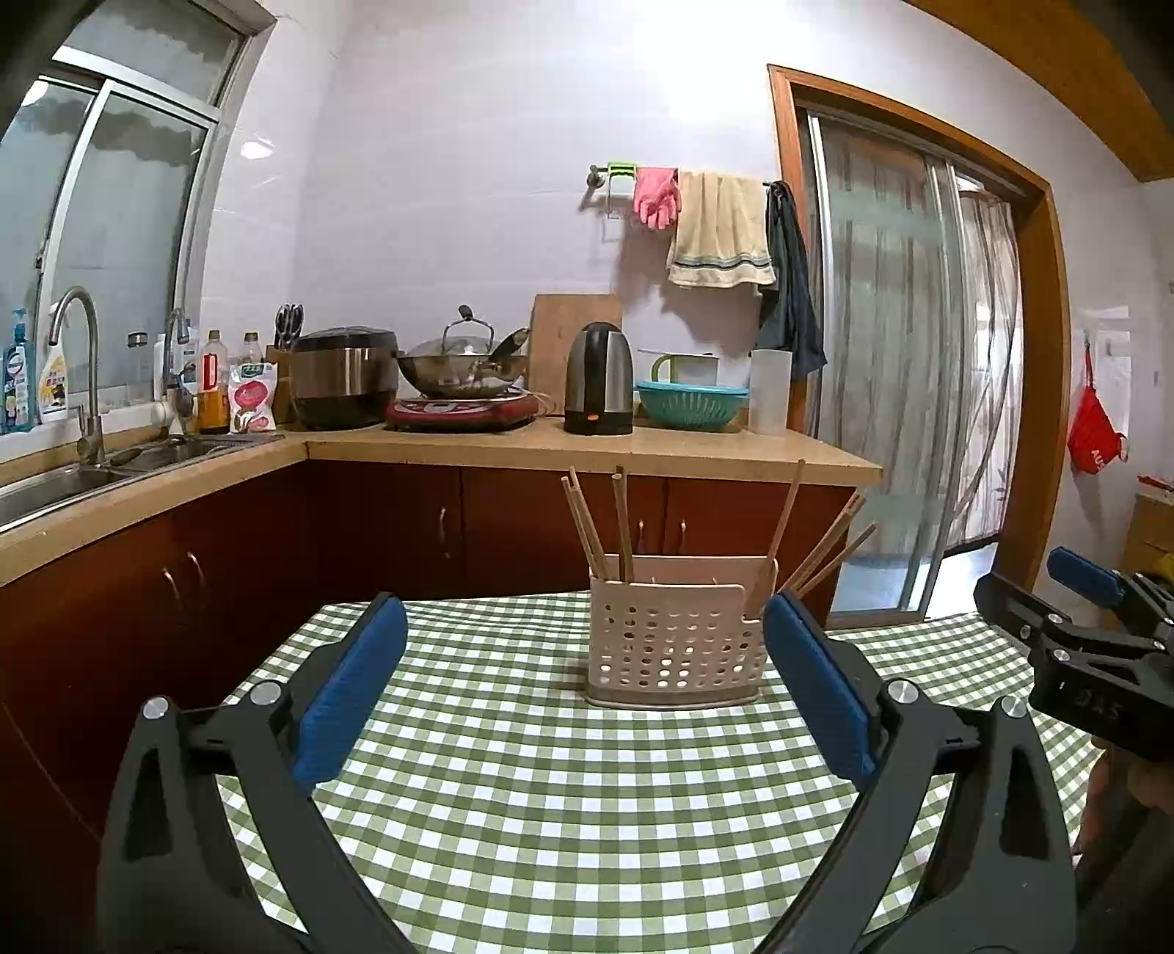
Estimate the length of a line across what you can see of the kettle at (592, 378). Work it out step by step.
True span: about 13.9 cm
Edge pixels: (566, 378), (632, 378)
Span in the image = 632 - 566 = 66 px
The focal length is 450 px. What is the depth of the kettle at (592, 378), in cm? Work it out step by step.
Depth = focal length * true span / span in the image = 450 * 13.9 / 66 = 94.8 cm
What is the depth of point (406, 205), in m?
1.21
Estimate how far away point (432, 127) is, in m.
1.14
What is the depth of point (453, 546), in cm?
82.4
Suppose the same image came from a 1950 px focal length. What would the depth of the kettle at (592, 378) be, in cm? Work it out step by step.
Depth = focal length * true span / span in the image = 1950 * 13.9 / 66 = 410.7 cm
